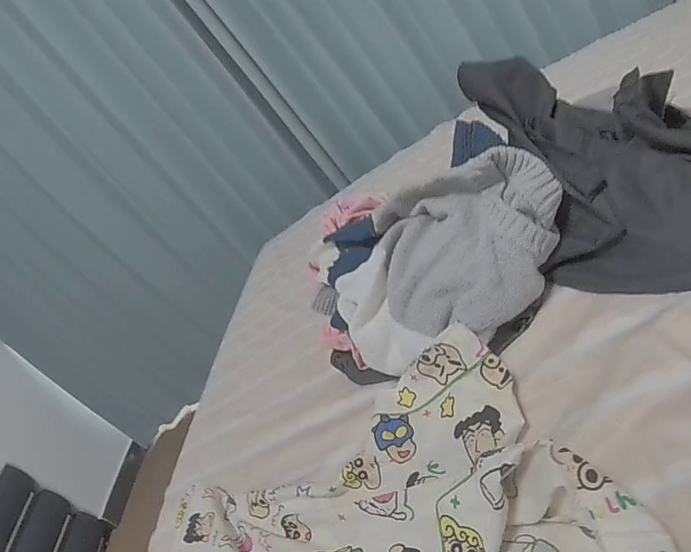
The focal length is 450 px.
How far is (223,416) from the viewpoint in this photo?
0.713m

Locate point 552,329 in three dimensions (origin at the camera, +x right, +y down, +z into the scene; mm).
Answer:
(187, 44, 375)

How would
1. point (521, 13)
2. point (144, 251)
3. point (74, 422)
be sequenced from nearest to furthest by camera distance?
point (521, 13)
point (144, 251)
point (74, 422)

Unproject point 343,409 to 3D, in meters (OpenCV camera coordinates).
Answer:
(-0.005, 0.151, 0.498)

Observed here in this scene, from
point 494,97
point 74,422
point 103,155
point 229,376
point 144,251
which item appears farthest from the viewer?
point 74,422

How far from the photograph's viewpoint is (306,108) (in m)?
1.438

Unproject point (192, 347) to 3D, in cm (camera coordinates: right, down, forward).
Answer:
(-66.4, 29.0, 191.4)

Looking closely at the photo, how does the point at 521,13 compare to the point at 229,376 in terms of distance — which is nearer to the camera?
the point at 229,376

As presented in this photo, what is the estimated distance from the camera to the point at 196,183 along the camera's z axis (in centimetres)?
157.4

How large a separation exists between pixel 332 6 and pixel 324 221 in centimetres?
97.5

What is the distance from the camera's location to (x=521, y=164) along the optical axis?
0.400 meters

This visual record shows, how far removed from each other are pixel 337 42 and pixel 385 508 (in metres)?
1.363

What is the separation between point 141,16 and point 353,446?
1.468 meters

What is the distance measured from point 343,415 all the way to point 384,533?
0.185 metres

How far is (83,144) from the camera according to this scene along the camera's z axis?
4.897 feet

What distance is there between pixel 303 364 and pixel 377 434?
271mm

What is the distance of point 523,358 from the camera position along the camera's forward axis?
37.1 centimetres

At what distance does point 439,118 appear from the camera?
4.727 ft

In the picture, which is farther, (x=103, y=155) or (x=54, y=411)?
(x=54, y=411)

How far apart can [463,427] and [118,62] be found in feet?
5.110

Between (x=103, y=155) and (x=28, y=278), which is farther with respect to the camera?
(x=28, y=278)

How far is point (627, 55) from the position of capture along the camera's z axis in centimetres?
79.9

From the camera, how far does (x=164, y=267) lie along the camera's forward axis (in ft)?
5.687
